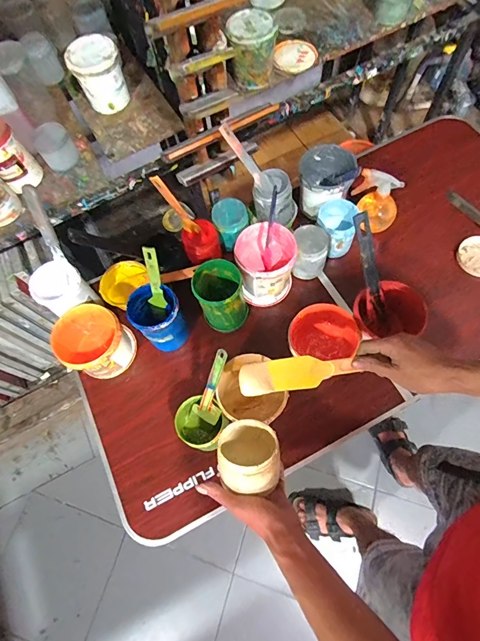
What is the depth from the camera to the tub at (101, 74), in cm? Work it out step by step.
Opposite edges: (77, 37), (123, 109)
Physical span across the line of sight ~ 22.5 cm
Span in pixels = sqrt((123 - 77)**2 + (109 - 37)**2) = 85 px
Focal length ~ 360 px
Distance = focal length * physical span / span in pixels = 360 * 22.5 / 85 = 95.3 cm
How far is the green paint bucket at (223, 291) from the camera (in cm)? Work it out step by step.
Opposite edges: (210, 260), (228, 333)
Physical span across the line of sight ~ 15.8 cm
Span in pixels = sqrt((228 - 210)**2 + (333 - 260)**2) = 75 px
Distance = focal length * physical span / span in pixels = 360 * 15.8 / 75 = 75.8 cm
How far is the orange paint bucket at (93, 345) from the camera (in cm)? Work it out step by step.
Opposite edges: (50, 342), (137, 342)
Physical span across the line of sight ~ 18.3 cm
Span in pixels = 137 - 50 = 87 px
Distance = focal length * physical span / span in pixels = 360 * 18.3 / 87 = 75.7 cm
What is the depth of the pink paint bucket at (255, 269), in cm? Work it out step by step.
Opposite edges: (265, 221), (265, 308)
Physical span across the line of sight ~ 19.2 cm
Span in pixels = 308 - 221 = 87 px
Distance = focal length * physical span / span in pixels = 360 * 19.2 / 87 = 79.4 cm
